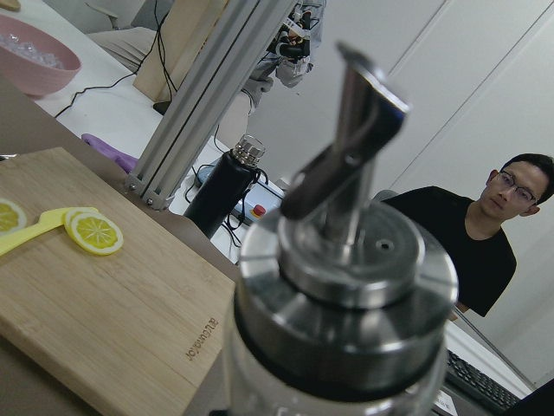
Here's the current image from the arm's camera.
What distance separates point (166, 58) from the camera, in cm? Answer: I'd estimate 119 cm.
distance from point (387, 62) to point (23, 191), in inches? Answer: 85 in or so.
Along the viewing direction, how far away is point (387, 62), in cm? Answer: 223 cm, roughly.
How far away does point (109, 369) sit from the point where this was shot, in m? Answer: It's roughly 0.34 m from the lens.
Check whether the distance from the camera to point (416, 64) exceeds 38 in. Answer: yes
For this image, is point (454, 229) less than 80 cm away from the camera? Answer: no
